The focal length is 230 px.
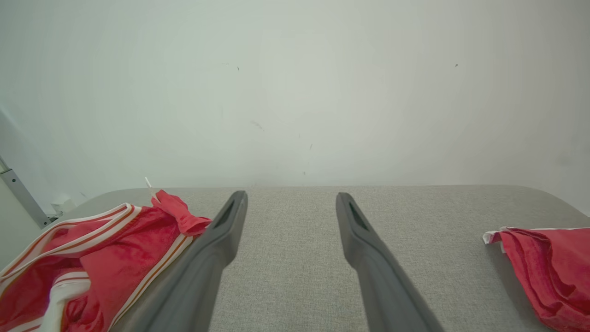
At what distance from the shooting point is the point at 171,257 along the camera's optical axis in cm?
28.2

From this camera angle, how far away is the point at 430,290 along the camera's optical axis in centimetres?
23.9

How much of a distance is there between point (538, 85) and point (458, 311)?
63.6 centimetres

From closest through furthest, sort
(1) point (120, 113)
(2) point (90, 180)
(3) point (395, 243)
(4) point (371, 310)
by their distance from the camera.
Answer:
(4) point (371, 310) < (3) point (395, 243) < (1) point (120, 113) < (2) point (90, 180)

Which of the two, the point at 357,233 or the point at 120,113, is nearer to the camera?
the point at 357,233

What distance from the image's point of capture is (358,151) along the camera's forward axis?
0.675 meters

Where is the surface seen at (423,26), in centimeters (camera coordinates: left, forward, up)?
(-29.7, 50.5, 36.3)

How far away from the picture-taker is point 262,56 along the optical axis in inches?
23.44

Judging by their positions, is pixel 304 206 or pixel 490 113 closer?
pixel 304 206

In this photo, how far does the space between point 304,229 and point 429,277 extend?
0.171m

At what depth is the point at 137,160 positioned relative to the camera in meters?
0.835

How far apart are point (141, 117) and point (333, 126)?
0.632 meters

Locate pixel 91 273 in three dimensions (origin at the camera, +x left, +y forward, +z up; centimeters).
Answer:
(21.5, 23.0, -9.5)

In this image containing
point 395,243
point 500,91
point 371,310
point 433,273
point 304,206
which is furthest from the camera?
point 500,91

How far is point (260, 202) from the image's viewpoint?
0.434 m

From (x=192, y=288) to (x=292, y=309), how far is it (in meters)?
0.206

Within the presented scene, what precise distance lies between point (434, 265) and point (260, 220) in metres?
0.253

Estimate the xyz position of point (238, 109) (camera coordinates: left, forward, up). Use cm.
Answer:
(16.6, 67.5, 22.4)

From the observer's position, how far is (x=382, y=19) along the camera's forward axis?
20.19 inches

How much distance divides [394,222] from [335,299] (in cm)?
15.9

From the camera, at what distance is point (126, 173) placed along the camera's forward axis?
87.4 centimetres

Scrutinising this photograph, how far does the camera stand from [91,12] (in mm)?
612

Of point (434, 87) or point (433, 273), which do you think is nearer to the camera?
point (433, 273)
